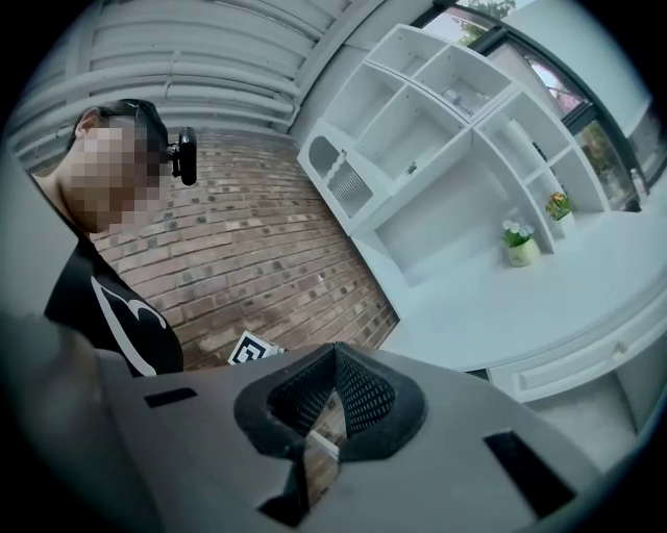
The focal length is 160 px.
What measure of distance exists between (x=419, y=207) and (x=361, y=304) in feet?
2.085

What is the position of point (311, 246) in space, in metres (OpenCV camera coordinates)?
(-0.121, -0.101, 0.807)

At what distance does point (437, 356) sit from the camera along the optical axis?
13.47 inches

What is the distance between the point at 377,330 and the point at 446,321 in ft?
1.278

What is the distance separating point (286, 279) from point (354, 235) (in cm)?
41.7

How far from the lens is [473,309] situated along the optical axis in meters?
0.416

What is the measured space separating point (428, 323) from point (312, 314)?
0.473 meters

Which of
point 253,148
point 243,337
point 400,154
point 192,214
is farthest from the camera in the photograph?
point 253,148

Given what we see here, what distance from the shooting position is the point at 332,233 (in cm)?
95.4

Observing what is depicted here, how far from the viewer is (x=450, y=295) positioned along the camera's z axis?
25.15 inches

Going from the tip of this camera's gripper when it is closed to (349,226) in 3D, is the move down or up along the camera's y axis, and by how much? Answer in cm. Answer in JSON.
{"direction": "up", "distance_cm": 25.4}

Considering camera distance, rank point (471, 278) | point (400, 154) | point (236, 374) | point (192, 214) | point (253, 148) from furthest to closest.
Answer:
1. point (253, 148)
2. point (400, 154)
3. point (471, 278)
4. point (192, 214)
5. point (236, 374)

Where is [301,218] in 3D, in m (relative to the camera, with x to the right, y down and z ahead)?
(-0.186, -0.271, 0.865)

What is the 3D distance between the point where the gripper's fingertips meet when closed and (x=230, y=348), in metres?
0.491

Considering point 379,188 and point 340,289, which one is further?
point 340,289

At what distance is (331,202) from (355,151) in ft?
0.945

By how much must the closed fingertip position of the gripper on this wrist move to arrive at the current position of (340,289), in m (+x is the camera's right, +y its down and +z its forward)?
(0.036, 0.069, 0.675)

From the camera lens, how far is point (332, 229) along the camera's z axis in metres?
0.972

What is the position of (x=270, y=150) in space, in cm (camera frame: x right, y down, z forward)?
(-50.1, -90.3, 102.1)

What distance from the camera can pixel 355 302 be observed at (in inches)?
31.50

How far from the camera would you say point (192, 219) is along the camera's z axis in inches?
19.90

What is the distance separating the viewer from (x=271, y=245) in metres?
0.676

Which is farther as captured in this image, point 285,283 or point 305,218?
point 305,218

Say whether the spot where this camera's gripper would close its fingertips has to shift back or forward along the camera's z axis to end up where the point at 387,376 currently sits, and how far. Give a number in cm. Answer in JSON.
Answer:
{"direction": "back", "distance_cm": 4.6}

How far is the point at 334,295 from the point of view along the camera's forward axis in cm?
74.6

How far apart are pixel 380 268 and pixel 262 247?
594 mm

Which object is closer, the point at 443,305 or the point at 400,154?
the point at 443,305
